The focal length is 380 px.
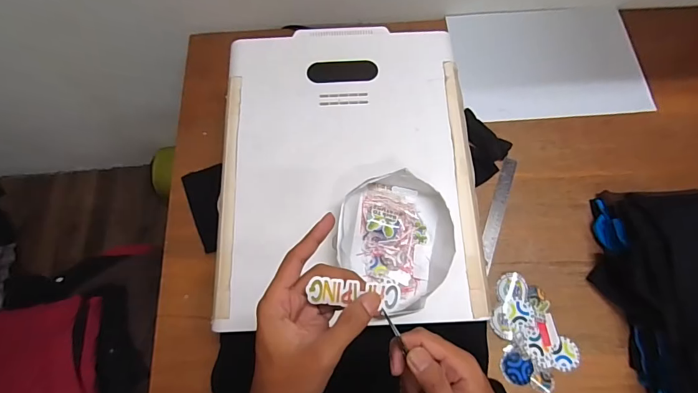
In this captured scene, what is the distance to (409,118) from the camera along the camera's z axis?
642mm

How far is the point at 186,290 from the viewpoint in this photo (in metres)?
0.729

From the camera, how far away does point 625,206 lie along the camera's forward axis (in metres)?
0.680

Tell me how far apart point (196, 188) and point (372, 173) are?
389 mm

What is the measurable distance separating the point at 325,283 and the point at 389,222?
0.261 metres

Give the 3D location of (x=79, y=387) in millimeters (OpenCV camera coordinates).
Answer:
(-558, 394, 802)

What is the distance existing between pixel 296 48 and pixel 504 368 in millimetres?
672

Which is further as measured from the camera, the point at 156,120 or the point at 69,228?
the point at 156,120

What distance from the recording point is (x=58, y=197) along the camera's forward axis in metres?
1.672

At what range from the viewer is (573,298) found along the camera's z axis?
704mm

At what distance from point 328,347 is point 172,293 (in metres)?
0.531

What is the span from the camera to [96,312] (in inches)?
34.10

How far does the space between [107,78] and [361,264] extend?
1765mm

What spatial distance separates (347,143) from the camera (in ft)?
2.120

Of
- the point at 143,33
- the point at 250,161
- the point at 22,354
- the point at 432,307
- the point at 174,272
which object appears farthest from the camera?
the point at 143,33

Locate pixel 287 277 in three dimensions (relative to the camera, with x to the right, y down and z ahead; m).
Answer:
(-0.051, 0.067, 0.322)

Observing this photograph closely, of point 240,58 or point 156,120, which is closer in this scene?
point 240,58

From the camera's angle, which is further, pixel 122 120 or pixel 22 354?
pixel 122 120

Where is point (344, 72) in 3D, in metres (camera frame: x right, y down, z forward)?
(-0.008, -0.217, 0.676)

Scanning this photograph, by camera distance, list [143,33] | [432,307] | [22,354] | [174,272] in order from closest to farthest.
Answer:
[432,307], [174,272], [22,354], [143,33]

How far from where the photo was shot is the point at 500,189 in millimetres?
777

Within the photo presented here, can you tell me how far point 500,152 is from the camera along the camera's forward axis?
0.787 metres

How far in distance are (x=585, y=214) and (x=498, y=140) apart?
223mm
